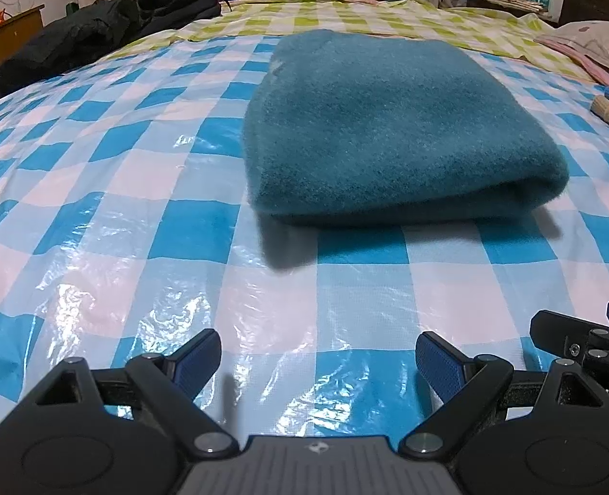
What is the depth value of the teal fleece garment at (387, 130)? 22.0 cm.
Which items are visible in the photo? Folded teal fabric, checked plastic sheet, black gripper, dark fabric, yellow-green patterned cloth
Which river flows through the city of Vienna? The Danube flows through Vienna.
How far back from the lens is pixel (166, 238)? 22.7 cm.
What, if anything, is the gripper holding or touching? It is holding nothing.
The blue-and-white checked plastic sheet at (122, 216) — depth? 23.8 cm.
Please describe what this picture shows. A folded teal fabric item lies on a glossy checked sheet, with a black two-fingered gripper in the foreground and other fabrics in the background.
